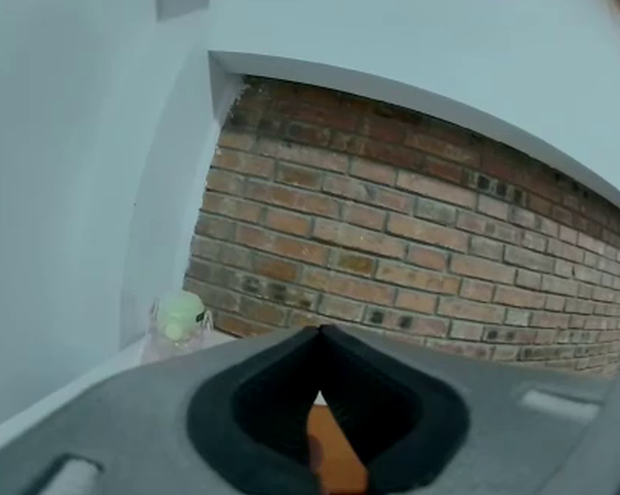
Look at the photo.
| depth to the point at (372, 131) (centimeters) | 52.9 |
